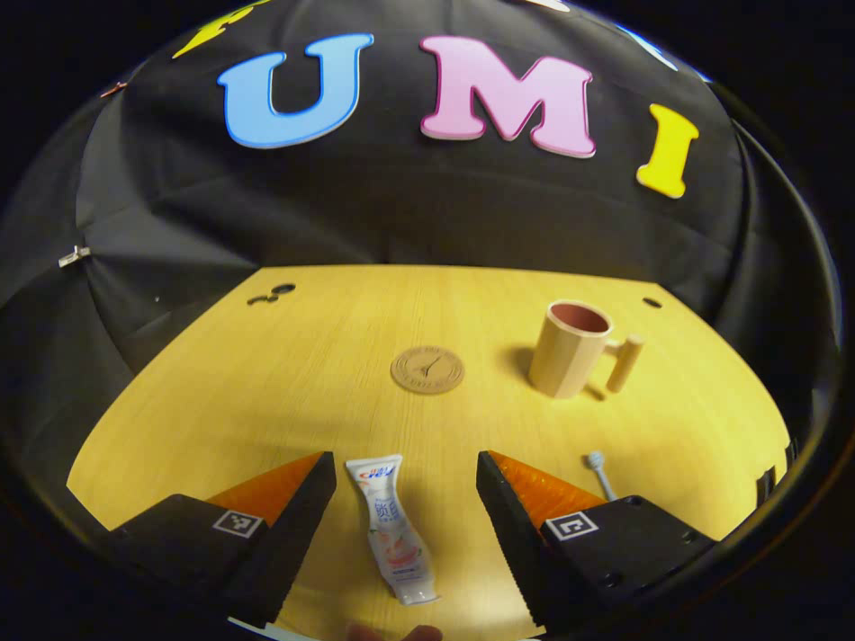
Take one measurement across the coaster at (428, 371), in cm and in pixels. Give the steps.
Physical size: about 9.4 cm
Edge pixels: (391, 369), (463, 369)
Size in the image = 463 - 391 = 72 px
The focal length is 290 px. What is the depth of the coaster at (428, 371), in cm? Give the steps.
Depth = focal length * physical size / size in the image = 290 * 9.4 / 72 = 37.9 cm
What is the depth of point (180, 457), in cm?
21.8
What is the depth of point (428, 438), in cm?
27.6
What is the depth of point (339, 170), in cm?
47.9
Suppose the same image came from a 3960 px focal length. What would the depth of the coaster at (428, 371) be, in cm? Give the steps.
Depth = focal length * physical size / size in the image = 3960 * 9.4 / 72 = 517.0 cm
